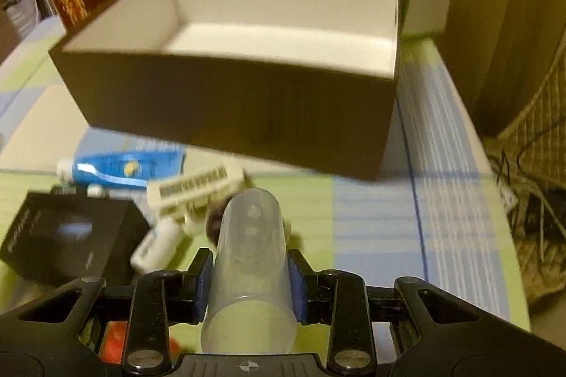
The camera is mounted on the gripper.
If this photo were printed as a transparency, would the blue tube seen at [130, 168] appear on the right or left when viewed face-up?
left
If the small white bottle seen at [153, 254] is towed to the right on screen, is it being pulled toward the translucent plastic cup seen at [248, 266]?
yes
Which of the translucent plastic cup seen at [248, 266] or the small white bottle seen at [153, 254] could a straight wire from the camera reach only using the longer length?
the small white bottle
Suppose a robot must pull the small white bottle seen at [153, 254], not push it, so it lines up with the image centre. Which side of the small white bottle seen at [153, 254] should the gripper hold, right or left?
right
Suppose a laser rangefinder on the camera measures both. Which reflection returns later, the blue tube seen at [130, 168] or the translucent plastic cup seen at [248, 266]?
the blue tube
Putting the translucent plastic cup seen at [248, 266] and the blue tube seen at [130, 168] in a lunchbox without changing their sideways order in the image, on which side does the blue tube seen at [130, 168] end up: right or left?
left
